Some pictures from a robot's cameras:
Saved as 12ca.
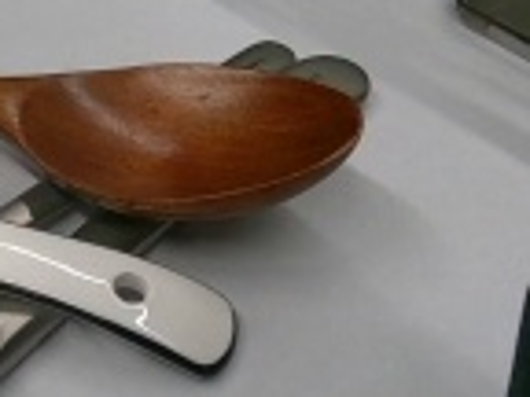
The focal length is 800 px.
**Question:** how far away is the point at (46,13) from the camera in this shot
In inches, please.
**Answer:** Approx. 8.1 in.

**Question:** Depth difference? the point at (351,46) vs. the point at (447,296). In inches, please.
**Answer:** Approx. 1.9 in.

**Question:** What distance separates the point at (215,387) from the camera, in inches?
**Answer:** Approx. 5.5 in.

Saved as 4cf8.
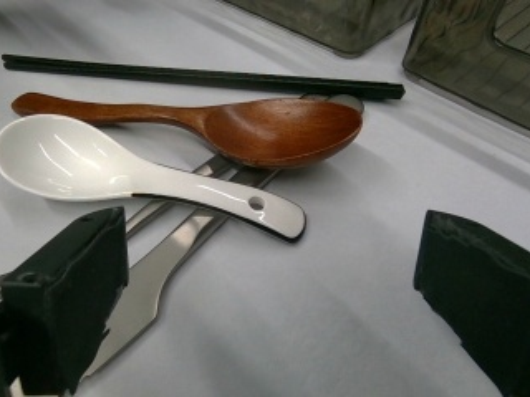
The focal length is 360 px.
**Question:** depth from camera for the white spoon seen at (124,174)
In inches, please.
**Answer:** Approx. 5.8 in.

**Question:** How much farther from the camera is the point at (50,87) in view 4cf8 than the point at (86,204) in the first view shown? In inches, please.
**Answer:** 1.9 in.

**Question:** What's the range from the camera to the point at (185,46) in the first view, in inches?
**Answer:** Approx. 8.0 in.

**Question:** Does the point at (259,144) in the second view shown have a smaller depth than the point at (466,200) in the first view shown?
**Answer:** Yes.

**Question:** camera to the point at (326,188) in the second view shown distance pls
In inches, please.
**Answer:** Approx. 6.2 in.

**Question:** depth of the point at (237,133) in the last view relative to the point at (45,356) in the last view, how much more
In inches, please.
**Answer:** Approx. 3.6 in.

